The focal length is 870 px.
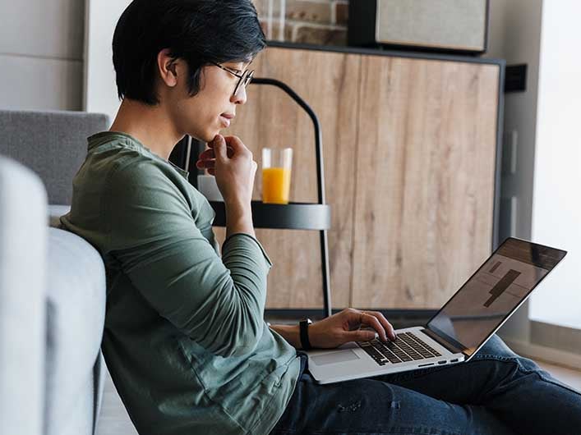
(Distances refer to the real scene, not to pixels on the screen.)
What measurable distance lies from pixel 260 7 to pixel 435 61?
69 centimetres

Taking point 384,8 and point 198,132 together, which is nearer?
point 198,132

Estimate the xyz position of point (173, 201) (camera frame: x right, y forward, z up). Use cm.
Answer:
(-13, 96, 2)

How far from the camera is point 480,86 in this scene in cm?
328

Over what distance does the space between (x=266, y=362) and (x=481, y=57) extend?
2.48 metres

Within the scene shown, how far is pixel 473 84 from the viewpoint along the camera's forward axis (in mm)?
3271

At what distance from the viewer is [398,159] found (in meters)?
3.20

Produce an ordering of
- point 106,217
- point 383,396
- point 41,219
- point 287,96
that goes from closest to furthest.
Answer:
point 41,219, point 106,217, point 383,396, point 287,96

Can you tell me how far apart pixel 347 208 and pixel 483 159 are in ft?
1.86

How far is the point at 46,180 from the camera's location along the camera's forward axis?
2756mm

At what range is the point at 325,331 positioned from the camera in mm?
1333

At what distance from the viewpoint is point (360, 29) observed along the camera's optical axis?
3.31 m

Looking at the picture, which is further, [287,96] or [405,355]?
[287,96]

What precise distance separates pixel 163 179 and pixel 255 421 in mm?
308

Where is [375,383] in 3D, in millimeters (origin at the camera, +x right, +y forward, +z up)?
(114, 1169, -222)

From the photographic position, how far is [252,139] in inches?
119

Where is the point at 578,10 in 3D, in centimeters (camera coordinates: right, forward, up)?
(109, 332, 78)

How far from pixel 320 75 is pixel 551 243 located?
3.59ft

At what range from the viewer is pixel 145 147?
112 cm

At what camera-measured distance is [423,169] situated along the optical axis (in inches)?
127

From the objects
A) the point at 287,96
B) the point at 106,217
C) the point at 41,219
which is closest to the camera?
the point at 41,219

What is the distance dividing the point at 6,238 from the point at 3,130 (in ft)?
7.97

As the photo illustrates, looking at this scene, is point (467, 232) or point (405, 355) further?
point (467, 232)
